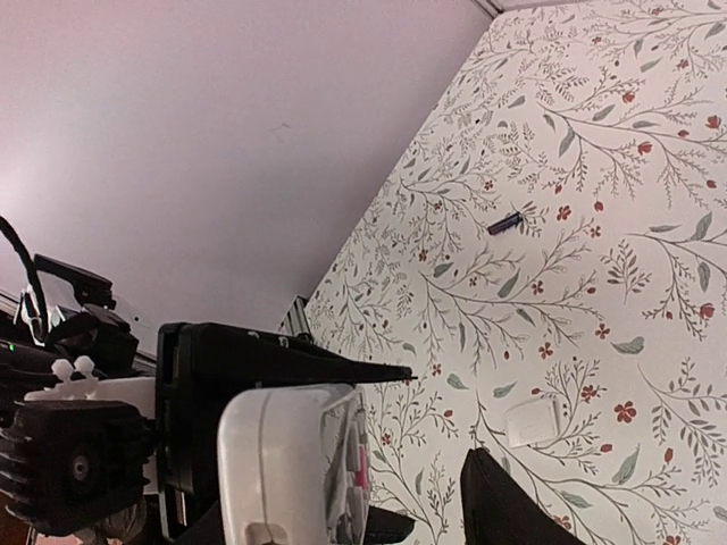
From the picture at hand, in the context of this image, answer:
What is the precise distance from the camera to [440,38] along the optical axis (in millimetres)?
654

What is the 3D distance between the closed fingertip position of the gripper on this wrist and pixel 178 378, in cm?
8.6

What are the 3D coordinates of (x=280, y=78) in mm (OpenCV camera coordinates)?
(-148, -334, 610)

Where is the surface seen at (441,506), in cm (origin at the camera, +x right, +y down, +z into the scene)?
(7.2, 22.3, 31.6)

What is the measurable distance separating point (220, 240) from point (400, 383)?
0.45 metres

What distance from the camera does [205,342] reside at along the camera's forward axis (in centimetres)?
13.5

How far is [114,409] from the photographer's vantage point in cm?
9.9

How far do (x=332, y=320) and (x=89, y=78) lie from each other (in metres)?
0.61

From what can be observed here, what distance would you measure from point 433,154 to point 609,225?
1.146ft

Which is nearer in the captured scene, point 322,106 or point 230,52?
point 230,52

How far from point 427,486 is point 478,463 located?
1.004 feet

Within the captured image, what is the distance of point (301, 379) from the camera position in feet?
0.43

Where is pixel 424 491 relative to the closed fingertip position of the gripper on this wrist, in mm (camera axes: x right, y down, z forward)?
(58, 167, 249)

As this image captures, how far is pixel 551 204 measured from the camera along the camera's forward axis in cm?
35.9

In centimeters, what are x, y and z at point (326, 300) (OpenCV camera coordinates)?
(-7.0, 5.3, 69.8)

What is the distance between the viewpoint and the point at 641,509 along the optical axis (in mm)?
179

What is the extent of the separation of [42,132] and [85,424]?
71.5 centimetres

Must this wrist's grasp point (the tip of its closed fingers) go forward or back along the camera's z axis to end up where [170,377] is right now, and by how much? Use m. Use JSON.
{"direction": "forward", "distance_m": 0.049}

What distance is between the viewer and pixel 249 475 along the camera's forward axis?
0.06m

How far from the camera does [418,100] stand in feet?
2.29

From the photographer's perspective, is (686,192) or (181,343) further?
(686,192)

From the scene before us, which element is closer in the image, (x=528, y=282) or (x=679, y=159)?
(x=679, y=159)

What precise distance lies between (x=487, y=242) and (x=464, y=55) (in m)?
0.48

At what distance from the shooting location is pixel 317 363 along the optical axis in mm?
133

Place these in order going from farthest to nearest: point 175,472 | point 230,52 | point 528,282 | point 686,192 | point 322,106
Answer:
point 322,106
point 230,52
point 528,282
point 686,192
point 175,472

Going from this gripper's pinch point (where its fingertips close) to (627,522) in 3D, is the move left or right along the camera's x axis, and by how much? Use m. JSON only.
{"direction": "right", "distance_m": 0.176}

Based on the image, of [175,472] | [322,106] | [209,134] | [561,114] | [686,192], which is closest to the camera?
[175,472]
